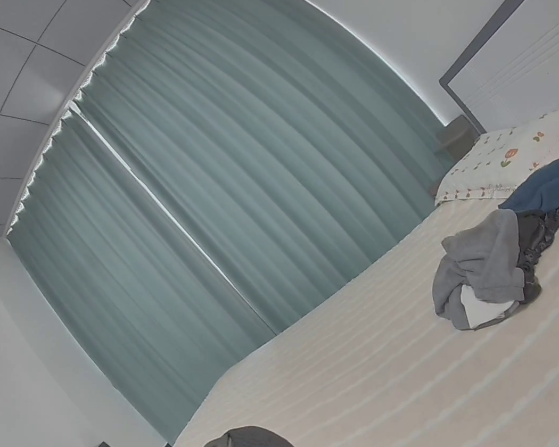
In terms of depth, which comes first from the camera: pixel (85,206) or pixel (414,199)?
Answer: Pixel (414,199)
What's the as-the-crow-flies distance from pixel (178,76) to pixel (214,264)? Roughly is fine. Spell it out.
Answer: One hundred thirty-four centimetres
Say whether pixel (404,247) is located less than 59 centimetres from the camera that shot this.
Answer: No
Depth to pixel (210,378), please. Roughly is fine. Spell it out.
Answer: One hundred eighty-three centimetres
What's the depth to pixel (178,76)? Roughly is fine. Spell it out.
Answer: One hundred eighty-one centimetres
What's the distance from my viewpoint to pixel (373,116)? Roughly is fine. Spell it out.
Answer: One hundred sixty-eight centimetres
does pixel (214,264) exceed 300 centimetres in distance from the camera
Answer: No
